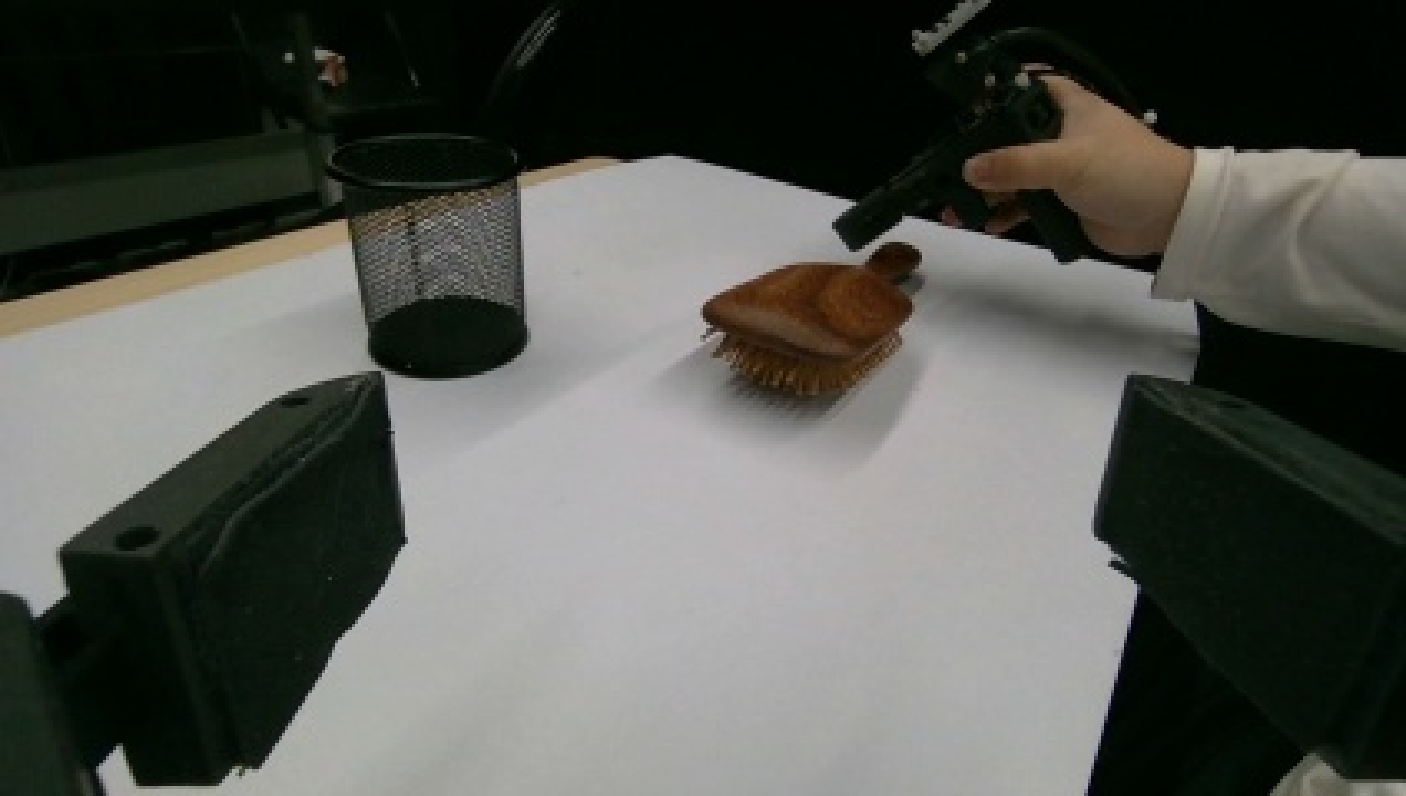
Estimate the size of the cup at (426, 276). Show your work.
True size ≈ 12.6 cm
Edge pixels: (421, 133), (431, 375)
Size in pixels = sqrt((431 - 421)^2 + (375 - 133)^2) = 242 px
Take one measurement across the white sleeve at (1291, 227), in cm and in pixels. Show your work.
True size ≈ 9.2 cm
Edge pixels: (1277, 329), (1302, 152)
Size in pixels = sqrt((1302 - 1277)^2 + (329 - 152)^2) = 179 px
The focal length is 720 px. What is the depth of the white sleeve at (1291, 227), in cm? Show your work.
Distance from the camera = focal length * true size / size in pixels = 720 * 9.2 / 179 = 37.0 cm
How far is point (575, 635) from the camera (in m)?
0.237
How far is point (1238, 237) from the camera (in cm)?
37.6
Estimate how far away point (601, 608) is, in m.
0.248
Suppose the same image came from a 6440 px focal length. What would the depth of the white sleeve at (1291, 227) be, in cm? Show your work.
Distance from the camera = focal length * true size / size in pixels = 6440 * 9.2 / 179 = 331.0 cm
